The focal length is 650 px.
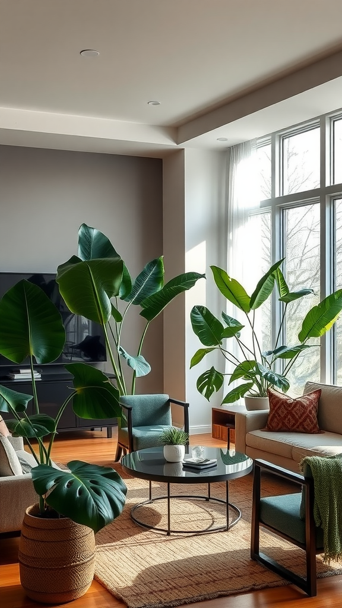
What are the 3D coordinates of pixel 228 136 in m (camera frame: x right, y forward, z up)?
(0.60, 6.75, 1.75)

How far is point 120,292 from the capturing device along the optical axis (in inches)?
233

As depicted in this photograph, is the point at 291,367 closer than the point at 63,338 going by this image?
No

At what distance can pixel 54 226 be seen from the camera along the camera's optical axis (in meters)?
7.36

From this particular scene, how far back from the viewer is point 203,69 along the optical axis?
5.32m

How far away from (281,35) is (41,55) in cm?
182

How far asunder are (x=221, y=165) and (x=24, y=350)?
4891mm

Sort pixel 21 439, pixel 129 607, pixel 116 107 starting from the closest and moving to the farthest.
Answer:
pixel 129 607 < pixel 21 439 < pixel 116 107

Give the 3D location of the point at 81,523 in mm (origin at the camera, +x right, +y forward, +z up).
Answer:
(-357, 2568, -871)

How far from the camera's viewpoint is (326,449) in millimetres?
4422

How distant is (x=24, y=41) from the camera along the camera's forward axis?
472cm

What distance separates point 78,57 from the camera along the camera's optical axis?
5.01m

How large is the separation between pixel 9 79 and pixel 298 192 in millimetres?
2936

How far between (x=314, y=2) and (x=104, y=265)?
2.25m

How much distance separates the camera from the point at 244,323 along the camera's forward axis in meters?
7.05

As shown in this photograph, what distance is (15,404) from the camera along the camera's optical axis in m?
3.01

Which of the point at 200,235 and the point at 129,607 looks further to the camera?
the point at 200,235

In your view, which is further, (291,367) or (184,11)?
(291,367)

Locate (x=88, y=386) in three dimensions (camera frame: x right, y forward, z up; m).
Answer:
(-0.39, 3.09, -0.39)

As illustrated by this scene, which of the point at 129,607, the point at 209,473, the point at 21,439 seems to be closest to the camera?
the point at 129,607

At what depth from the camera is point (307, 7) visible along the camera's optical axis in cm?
420

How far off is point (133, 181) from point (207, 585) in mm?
5435

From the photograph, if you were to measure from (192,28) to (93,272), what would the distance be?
2.09 meters
